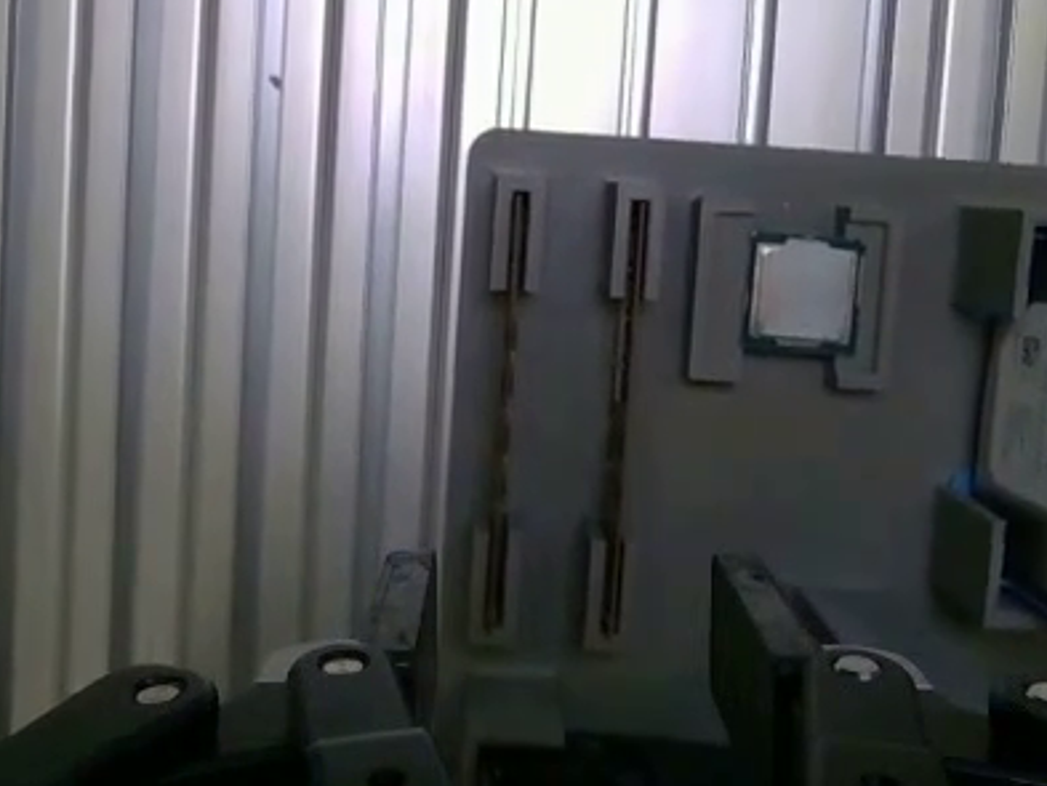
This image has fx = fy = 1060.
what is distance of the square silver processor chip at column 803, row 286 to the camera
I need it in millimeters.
~329 millimeters
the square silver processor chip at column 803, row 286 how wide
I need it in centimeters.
~3.5 centimeters
